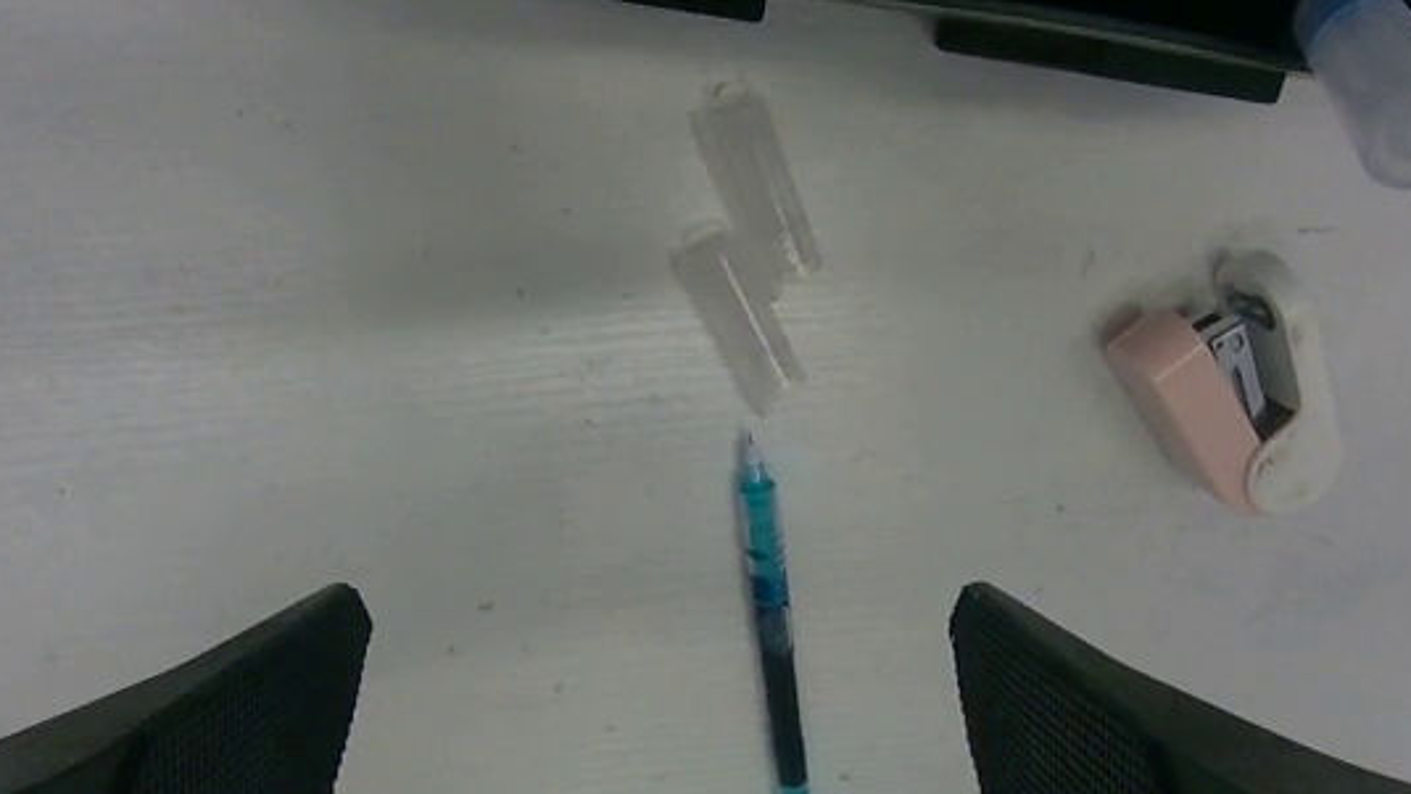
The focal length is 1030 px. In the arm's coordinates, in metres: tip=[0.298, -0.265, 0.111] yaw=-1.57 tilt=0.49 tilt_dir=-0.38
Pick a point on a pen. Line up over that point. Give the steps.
Pen: at (766, 547)
Spot straight below the gripper: (574, 427)
Error right in the image ≈ 0.046 m
Error up in the image ≈ -0.034 m
Image right, in the arm's axes = (cos(yaw), sin(yaw)) = (cos(-1.57), sin(-1.57)) = (0.001, -1.000)
Image up, in the arm's axes = (-sin(yaw), cos(yaw)) = (1.000, 0.001)
Move = error right · image right + error up · image up = 0.046 · (0.001, -1.000) + (-0.034) · (1.000, 0.001) = (-0.034, -0.046) m
New position = tip + move = (0.298, -0.265) + (-0.034, -0.046) = (0.264, -0.311) m
Distance to move = √((-0.034)² + (-0.046)²) = 0.057 m
Already lined up (within 0.02 m)? 0.057 ≥ 0.02, so no
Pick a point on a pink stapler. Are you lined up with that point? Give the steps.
Pink stapler: at (1227, 383)
Spot straight below the gripper: (574, 427)
Error right in the image ≈ 0.155 m
Error up in the image ≈ 0.010 m
Image right, in the arm's axes = (cos(yaw), sin(yaw)) = (cos(-1.57), sin(-1.57)) = (0.001, -1.000)
Image up, in the arm's axes = (-sin(yaw), cos(yaw)) = (1.000, 0.001)
Move = error right · image right + error up · image up = 0.155 · (0.001, -1.000) + 0.010 · (1.000, 0.001) = (0.010, -0.155) m
New position = tip + move = (0.298, -0.265) + (0.010, -0.155) = (0.308, -0.420) m
Distance to move = √(0.010² + (-0.155)²) = 0.155 m
Lined up (within 0.02 m)? 0.155 ≥ 0.02, so no
